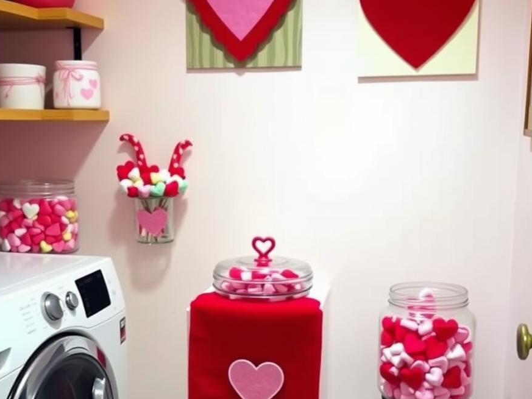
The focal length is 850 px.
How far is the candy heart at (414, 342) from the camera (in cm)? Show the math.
Edges: (414, 331), (414, 357)
True span ≈ 6.8 cm
Span in pixels = 357 - 331 = 26 px
Depth = focal length × true span / span in pixels = 850 × 6.8 / 26 = 222.3 cm
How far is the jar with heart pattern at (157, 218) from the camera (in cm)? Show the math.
Edges: (154, 198), (154, 245)
True span ≈ 14.9 cm
Span in pixels = 245 - 198 = 47 px
Depth = focal length × true span / span in pixels = 850 × 14.9 / 47 = 269.5 cm
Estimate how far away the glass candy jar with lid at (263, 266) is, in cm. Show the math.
Edges: (213, 272), (313, 272)
True span ≈ 28.0 cm
Span in pixels = 313 - 213 = 100 px
Depth = focal length × true span / span in pixels = 850 × 28.0 / 100 = 238.0 cm
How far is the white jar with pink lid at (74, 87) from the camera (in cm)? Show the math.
Edges: (76, 60), (76, 109)
True span ≈ 15.0 cm
Span in pixels = 109 - 60 = 49 px
Depth = focal length × true span / span in pixels = 850 × 15.0 / 49 = 260.2 cm
